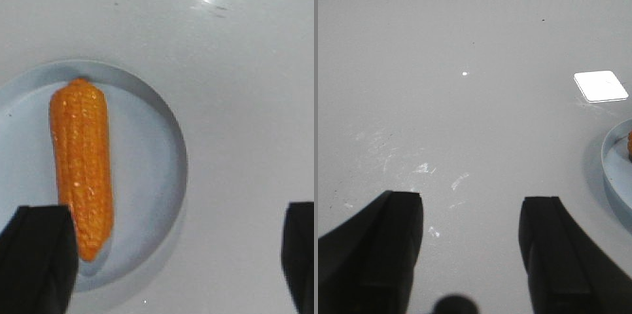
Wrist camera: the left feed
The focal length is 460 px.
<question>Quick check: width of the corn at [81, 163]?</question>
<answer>0.039m</answer>
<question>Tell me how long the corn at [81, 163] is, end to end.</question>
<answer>0.139m</answer>
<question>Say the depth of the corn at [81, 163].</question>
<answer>0.340m</answer>
